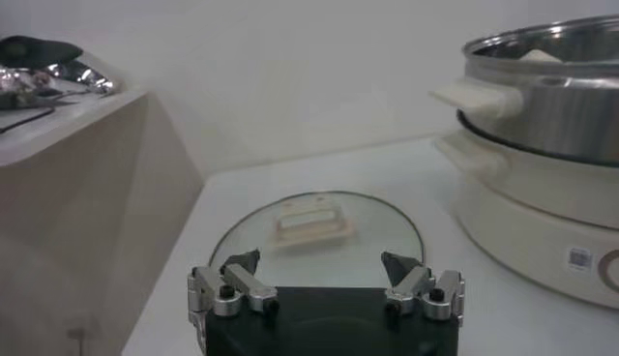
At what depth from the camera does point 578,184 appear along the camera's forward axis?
24.9cm

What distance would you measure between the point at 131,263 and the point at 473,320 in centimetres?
78.3

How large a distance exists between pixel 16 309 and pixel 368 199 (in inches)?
38.68

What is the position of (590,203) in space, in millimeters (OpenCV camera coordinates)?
(223, 19, 251)

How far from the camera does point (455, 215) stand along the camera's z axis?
0.442 metres

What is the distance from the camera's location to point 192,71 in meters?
0.598

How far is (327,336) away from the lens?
0.417ft

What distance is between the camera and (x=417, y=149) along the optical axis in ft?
2.081

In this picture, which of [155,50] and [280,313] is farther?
[155,50]

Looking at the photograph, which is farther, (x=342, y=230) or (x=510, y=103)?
(x=342, y=230)

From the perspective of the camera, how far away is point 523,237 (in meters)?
0.308

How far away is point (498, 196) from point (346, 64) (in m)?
0.393

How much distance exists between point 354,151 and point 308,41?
0.235 m

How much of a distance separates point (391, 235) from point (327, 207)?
0.098 meters

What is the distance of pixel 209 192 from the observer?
1.991ft

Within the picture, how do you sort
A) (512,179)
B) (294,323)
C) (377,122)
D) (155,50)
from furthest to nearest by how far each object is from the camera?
(377,122)
(155,50)
(512,179)
(294,323)

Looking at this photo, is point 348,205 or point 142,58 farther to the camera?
point 142,58

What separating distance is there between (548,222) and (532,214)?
0.047 feet

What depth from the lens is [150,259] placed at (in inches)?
31.07

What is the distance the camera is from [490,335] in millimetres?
288

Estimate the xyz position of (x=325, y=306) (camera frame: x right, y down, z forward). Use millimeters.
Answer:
(7, 58, 146)

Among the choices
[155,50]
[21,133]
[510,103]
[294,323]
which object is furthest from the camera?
[155,50]

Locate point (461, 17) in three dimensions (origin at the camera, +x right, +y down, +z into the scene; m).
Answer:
(0.278, -0.297, 0.581)
